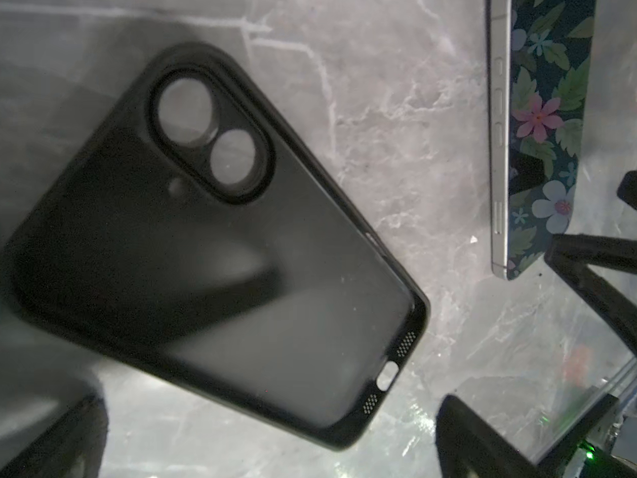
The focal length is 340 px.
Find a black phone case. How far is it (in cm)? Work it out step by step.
Position in the image: (240, 289)
Opposite edges: (155, 374), (320, 165)
Size in the image = sqrt((320 - 155)^2 + (374 - 165)^2) = 266 px
Physical size ≈ 8.1 cm
Distance from the camera = focal length * physical size / size in the image = 340 * 8.1 / 266 = 10.4 cm
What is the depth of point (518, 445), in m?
0.28
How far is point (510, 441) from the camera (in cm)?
27.2
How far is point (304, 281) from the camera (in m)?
0.13
